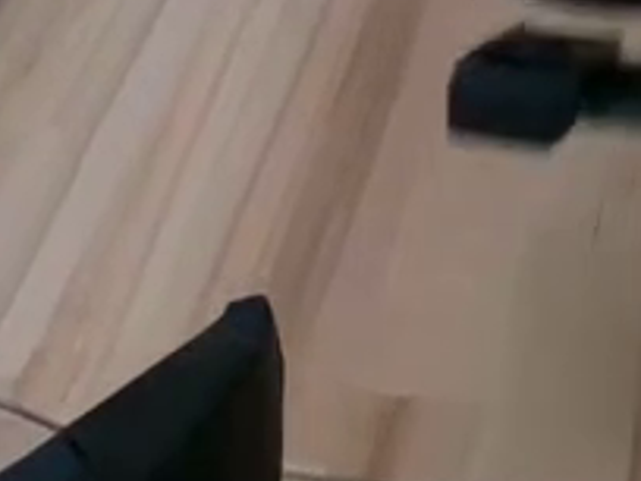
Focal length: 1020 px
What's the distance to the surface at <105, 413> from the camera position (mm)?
around 81 mm
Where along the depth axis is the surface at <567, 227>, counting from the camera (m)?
around 0.35 m
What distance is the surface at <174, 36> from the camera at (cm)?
around 50 cm
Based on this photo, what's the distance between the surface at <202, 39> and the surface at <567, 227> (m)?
around 0.22 m
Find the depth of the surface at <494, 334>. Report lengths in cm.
around 34 cm
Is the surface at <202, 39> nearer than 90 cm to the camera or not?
yep
